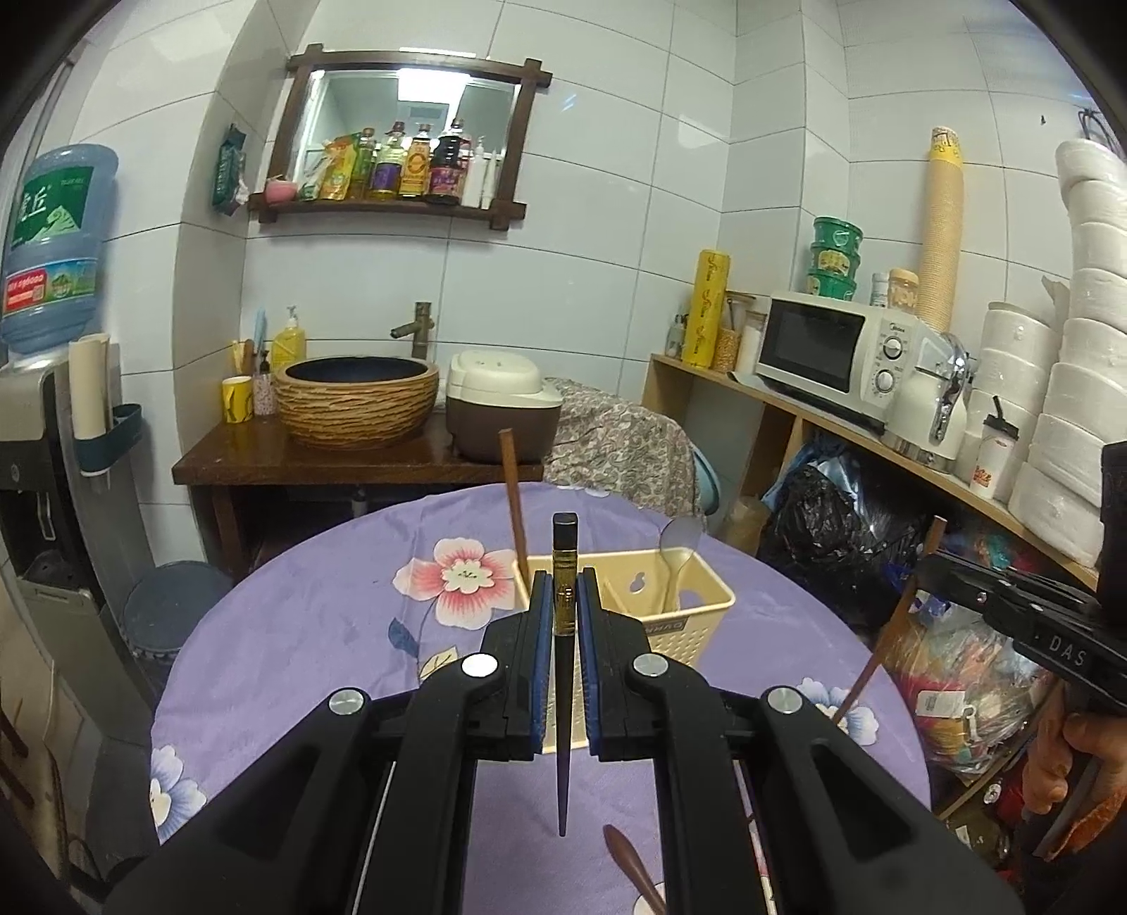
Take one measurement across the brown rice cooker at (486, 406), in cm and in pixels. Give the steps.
Physical span: about 21.9 cm
Opposite edges: (445, 405), (560, 409)
Apparent span = sqrt((560 - 445)^2 + (409 - 405)^2) = 115 px
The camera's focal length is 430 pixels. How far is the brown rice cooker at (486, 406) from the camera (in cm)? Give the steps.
Distance from the camera = focal length * physical span / apparent span = 430 * 21.9 / 115 = 81.9 cm
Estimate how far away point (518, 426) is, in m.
0.796
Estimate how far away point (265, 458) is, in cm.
69.7
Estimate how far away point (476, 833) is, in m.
0.216
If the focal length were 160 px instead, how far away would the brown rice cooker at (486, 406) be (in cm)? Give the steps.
Distance from the camera = focal length * physical span / apparent span = 160 * 21.9 / 115 = 30.5 cm
